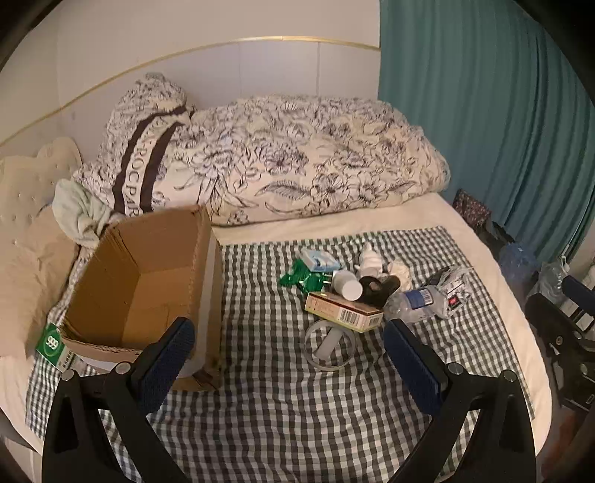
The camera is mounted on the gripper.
Is the gap between the camera and the point at (355, 134) smaller than 50 cm?
Options: Yes | No

No

How far from the camera would you say the point at (394, 132) is?
Options: 90 cm | 63 cm

63 cm

Estimate the camera's range to the point at (370, 94).
Options: 96 cm | 203 cm

96 cm

Estimate the camera's range to the point at (330, 61).
Options: 120 cm | 172 cm | 83 cm | 247 cm

83 cm

Determine whether the point at (230, 86) or the point at (247, 307) is closer to the camera.
Options: the point at (247, 307) | the point at (230, 86)

the point at (247, 307)

